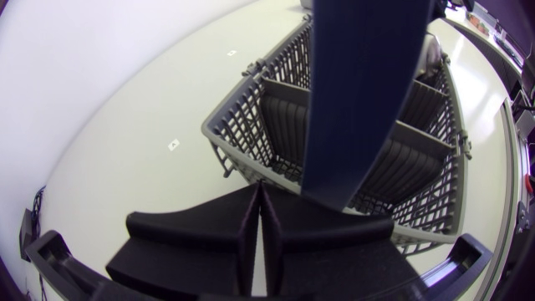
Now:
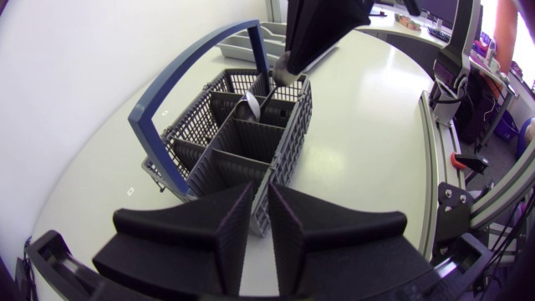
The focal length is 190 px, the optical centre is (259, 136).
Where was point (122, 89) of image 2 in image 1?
[176, 27]
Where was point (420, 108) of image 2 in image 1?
[502, 116]
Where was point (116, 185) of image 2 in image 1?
[154, 135]
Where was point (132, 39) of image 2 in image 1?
out of view
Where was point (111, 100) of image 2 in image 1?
[161, 39]
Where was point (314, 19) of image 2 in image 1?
moved
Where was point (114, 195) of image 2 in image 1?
[149, 148]
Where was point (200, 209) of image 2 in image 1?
on the gripper
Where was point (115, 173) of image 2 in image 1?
[155, 119]
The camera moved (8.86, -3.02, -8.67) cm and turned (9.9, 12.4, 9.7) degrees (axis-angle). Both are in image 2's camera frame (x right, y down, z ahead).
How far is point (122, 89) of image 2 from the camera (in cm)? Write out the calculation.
Match in image 1: (176, 27)
Lens distortion: too large to triangulate
Estimated depth ≈ 55.1 cm
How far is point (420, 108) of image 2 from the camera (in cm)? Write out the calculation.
Match in image 1: (502, 116)
Lens distortion: too large to triangulate
Estimated depth ≈ 34.5 cm
